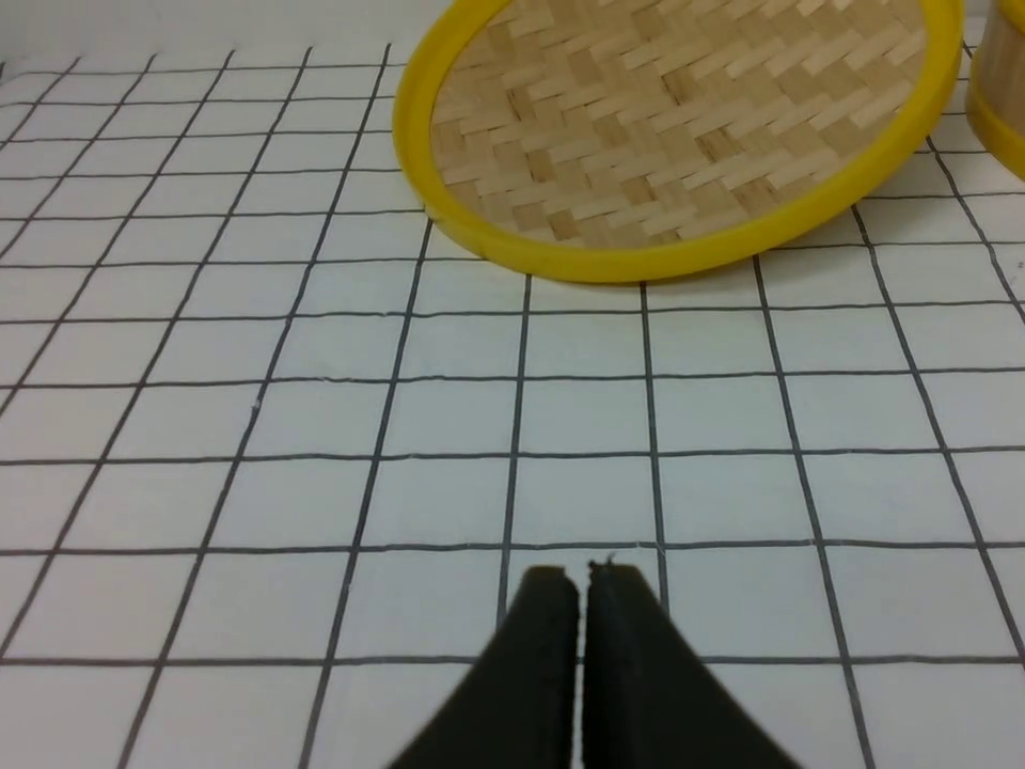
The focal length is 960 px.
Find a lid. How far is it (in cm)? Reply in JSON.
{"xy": [675, 129], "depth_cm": 45.4}
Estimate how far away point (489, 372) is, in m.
0.359
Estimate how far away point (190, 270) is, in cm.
41.7
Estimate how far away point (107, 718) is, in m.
0.260
